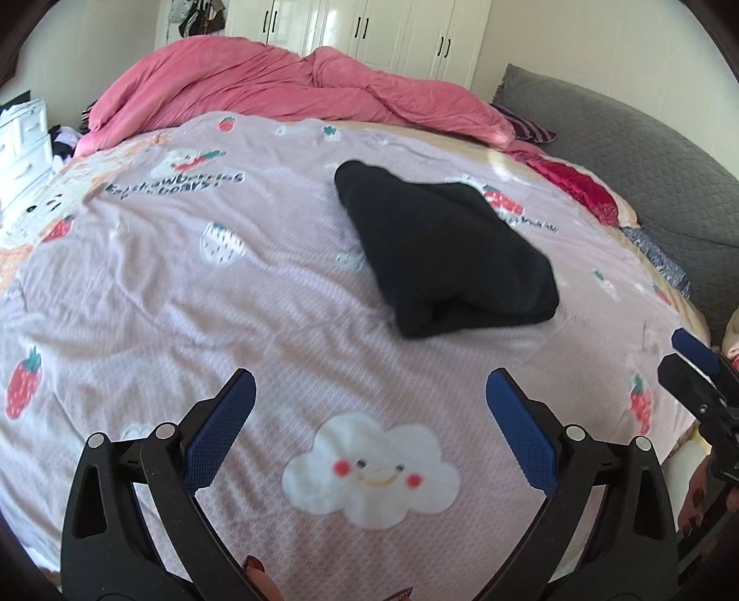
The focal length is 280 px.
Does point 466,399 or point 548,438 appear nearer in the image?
point 548,438

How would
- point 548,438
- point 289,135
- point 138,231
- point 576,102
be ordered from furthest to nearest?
point 576,102 → point 289,135 → point 138,231 → point 548,438

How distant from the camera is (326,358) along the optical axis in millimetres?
193

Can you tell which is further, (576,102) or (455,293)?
(576,102)

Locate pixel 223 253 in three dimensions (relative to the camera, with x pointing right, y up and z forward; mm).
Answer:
(-147, 41, 258)

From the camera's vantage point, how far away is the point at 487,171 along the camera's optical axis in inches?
24.60

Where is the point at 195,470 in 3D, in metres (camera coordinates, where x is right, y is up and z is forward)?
(-0.048, -0.048, 0.056)

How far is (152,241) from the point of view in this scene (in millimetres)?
243

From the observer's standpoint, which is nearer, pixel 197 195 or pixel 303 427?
pixel 303 427

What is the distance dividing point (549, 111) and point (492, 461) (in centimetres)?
192.6

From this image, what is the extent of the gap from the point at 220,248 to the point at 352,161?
0.672 ft

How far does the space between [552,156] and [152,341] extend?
5.951ft

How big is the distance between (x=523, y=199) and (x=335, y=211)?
45.4 cm

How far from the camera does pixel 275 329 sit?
0.672 ft

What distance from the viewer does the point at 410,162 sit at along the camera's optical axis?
0.566 m

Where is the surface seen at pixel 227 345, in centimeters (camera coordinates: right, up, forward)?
(-10.1, -3.6, 18.3)

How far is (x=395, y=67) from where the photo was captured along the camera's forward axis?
2007 mm

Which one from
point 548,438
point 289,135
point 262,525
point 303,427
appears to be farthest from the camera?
point 289,135

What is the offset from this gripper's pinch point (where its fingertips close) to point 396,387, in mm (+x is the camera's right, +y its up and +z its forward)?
(19, -28, 54)

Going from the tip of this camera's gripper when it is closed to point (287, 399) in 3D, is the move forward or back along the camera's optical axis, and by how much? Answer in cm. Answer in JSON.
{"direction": "forward", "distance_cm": 3.4}

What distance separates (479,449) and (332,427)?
9.7 centimetres

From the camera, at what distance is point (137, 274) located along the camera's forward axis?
20.7 cm

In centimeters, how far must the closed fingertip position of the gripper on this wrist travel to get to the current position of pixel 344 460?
6.4

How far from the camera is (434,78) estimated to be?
212.3 cm

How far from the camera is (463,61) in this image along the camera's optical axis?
1986 mm

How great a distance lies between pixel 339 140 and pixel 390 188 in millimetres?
390

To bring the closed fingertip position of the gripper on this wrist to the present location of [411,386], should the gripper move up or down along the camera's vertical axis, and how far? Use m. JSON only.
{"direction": "down", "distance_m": 0.028}
